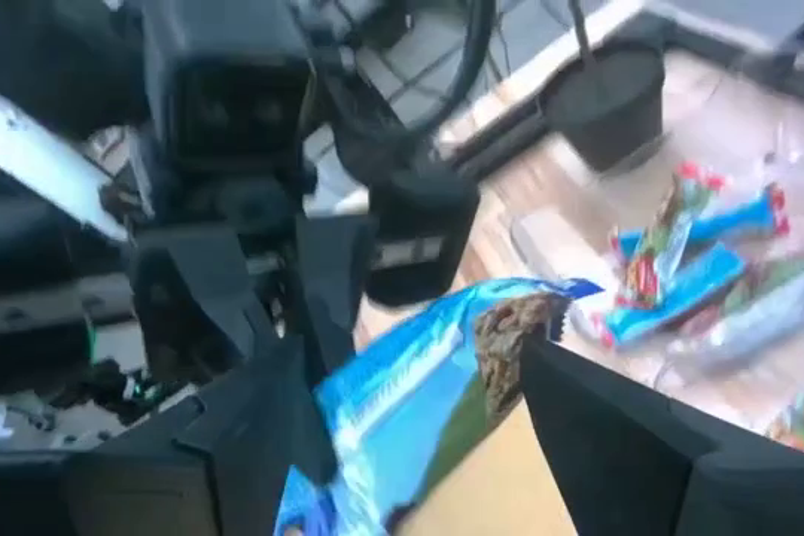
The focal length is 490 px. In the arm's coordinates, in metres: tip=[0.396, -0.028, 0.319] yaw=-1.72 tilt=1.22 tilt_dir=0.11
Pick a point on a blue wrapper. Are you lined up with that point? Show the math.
Blue wrapper: at (389, 399)
Going straight down, the gripper lands at: (416, 354)
Offset right in the picture: about -0.008 m
Offset up in the picture: about -0.009 m
Picture right, in the arm's axes = (cos(yaw), sin(yaw)) = (cos(-1.72), sin(-1.72)) = (-0.149, -0.989)
Picture up, in the arm's axes = (-sin(yaw), cos(yaw)) = (0.989, -0.149)
Move = offset right * picture right + offset up * picture up = -0.008 * (-0.149, -0.989) + (-0.009) * (0.989, -0.149) = (-0.008, 0.009) m
Target = tip + move = (0.396, -0.028) + (-0.008, 0.009) = (0.388, -0.019) m
Length of the move = sqrt((-0.008)^2 + 0.009^2) = 0.012 m
Lined up (within 0.02 m)? 0.012 < 0.02, so yes
